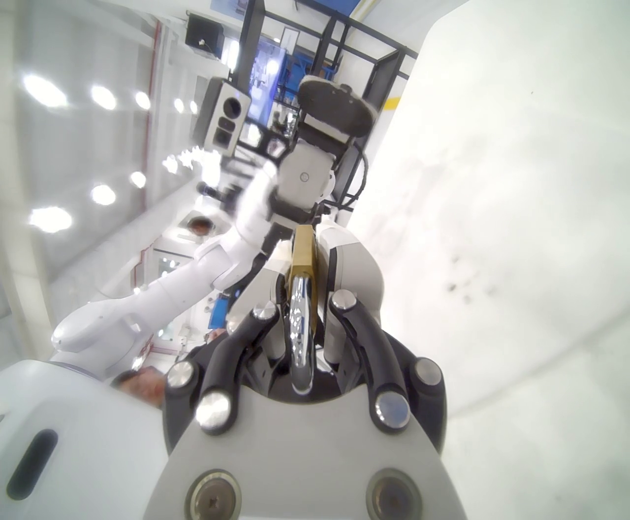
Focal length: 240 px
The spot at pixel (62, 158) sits 3.1 meters from the camera.
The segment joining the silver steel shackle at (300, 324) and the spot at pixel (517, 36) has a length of 0.4 meters.
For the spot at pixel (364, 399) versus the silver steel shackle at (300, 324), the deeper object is the silver steel shackle at (300, 324).
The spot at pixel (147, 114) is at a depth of 4.3 meters.
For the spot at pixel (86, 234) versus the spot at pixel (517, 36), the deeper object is the spot at pixel (86, 234).
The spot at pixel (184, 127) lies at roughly 5.1 meters from the camera.
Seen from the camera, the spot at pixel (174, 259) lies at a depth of 5.2 meters.
